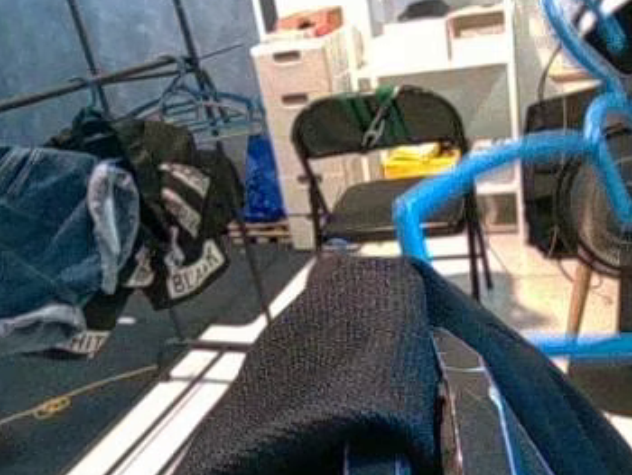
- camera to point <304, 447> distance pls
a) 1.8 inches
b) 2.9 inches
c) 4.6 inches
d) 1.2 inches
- b) 2.9 inches
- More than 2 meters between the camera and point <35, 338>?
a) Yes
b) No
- b) No
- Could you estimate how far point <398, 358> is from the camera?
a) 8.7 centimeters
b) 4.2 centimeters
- a) 8.7 centimeters
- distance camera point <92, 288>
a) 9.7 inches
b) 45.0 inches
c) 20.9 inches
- b) 45.0 inches
